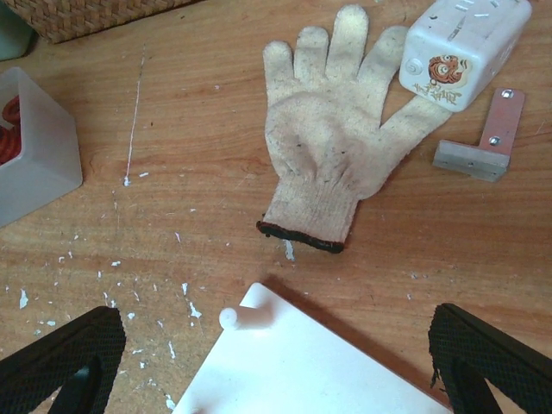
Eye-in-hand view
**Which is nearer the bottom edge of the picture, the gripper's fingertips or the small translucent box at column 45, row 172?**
The gripper's fingertips

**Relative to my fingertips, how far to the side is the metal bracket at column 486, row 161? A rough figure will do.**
Right: 5 inches

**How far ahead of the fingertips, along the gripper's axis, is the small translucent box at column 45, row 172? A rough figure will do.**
~8 inches

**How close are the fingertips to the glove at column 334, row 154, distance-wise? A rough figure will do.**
~7 inches

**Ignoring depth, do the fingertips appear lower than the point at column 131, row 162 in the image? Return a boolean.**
True

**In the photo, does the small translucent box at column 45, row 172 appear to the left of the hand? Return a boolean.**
True

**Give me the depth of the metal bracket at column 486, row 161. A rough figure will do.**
~9 inches

